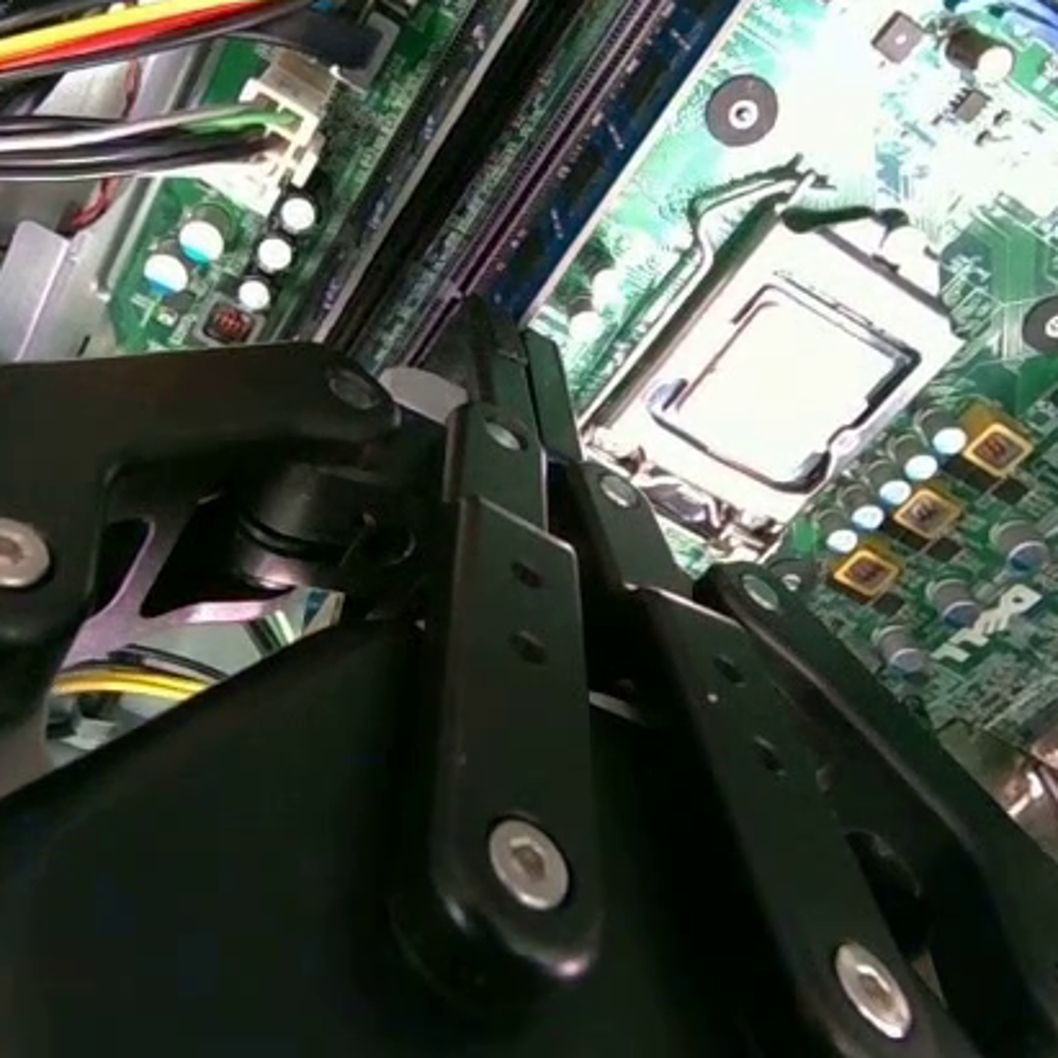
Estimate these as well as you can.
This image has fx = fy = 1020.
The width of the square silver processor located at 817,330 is 6.2 cm.
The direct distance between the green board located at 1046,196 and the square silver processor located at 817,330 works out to 4.4 cm.
